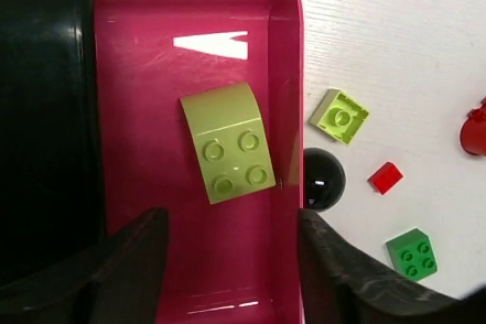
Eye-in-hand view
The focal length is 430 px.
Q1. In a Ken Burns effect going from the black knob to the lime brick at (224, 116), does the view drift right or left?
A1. left

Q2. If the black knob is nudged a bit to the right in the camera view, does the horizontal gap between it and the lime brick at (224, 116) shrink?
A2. no

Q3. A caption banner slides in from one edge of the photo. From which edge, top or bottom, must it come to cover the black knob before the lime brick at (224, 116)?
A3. bottom

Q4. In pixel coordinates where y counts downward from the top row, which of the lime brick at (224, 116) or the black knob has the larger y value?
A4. the black knob

